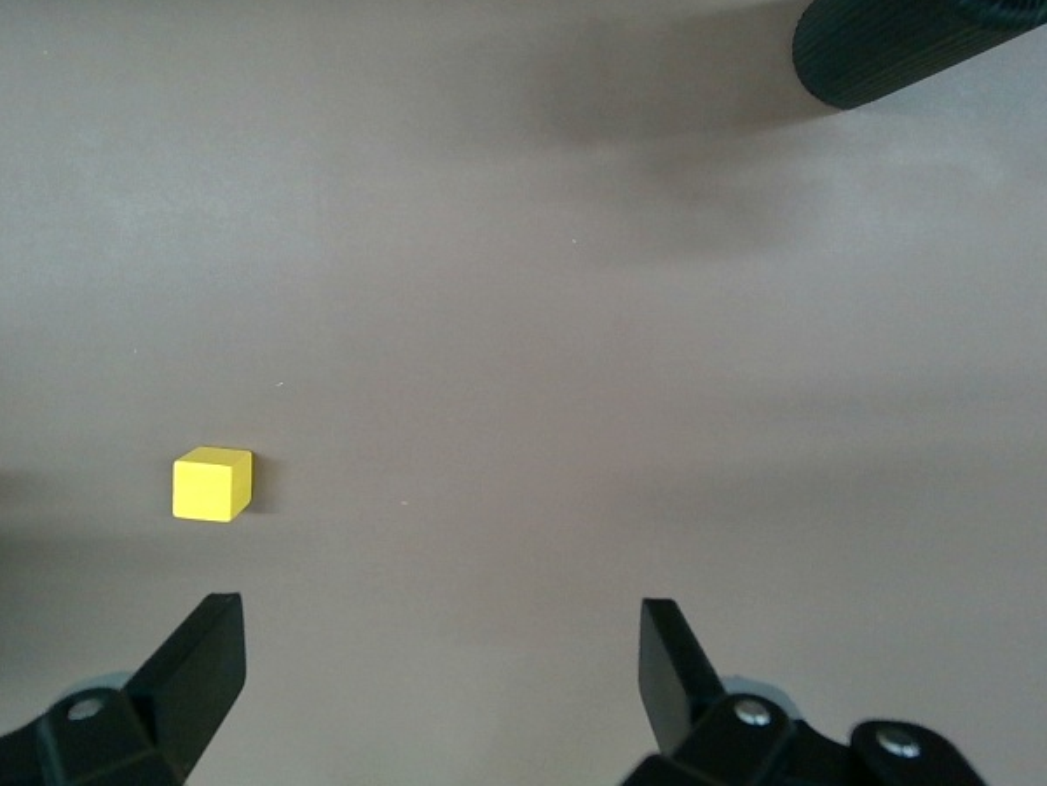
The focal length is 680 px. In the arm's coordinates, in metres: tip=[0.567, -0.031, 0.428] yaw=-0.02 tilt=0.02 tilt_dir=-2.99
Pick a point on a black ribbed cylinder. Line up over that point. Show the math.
Black ribbed cylinder: at (908, 27)
Going straight down, the gripper lands at: (487, 378)
Offset right in the picture ≈ 0.255 m
Offset up in the picture ≈ 0.231 m
Picture right, in the arm's axes = (cos(yaw), sin(yaw)) = (cos(-0.02), sin(-0.02)) = (1.000, -0.020)
Picture up, in the arm's axes = (-sin(yaw), cos(yaw)) = (0.020, 1.000)
Move = offset right * picture right + offset up * picture up = 0.255 * (1.000, -0.020) + 0.231 * (0.020, 1.000) = (0.260, 0.226) m
Target = tip + move = (0.567, -0.031) + (0.260, 0.226) = (0.827, 0.195) m
Length of the move = sqrt(0.260^2 + 0.226^2) = 0.344 m
Lined up before moving (within 0.02 m)? 0.344 >= 0.02, so no
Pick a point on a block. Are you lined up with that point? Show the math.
Block: at (212, 484)
Going straight down, the gripper lands at: (487, 378)
Offset right in the picture ≈ -0.225 m
Offset up in the picture ≈ -0.080 m
Picture right, in the arm's axes = (cos(yaw), sin(yaw)) = (cos(-0.02), sin(-0.02)) = (1.000, -0.020)
Picture up, in the arm's axes = (-sin(yaw), cos(yaw)) = (0.020, 1.000)
Move = offset right * picture right + offset up * picture up = -0.225 * (1.000, -0.020) + (-0.080) * (0.020, 1.000) = (-0.227, -0.075) m
Target = tip + move = (0.567, -0.031) + (-0.227, -0.075) = (0.340, -0.106) m
Length of the move = sqrt((-0.227)^2 + (-0.075)^2) = 0.239 m
Lined up (within 0.02 m)? 0.239 >= 0.02, so no
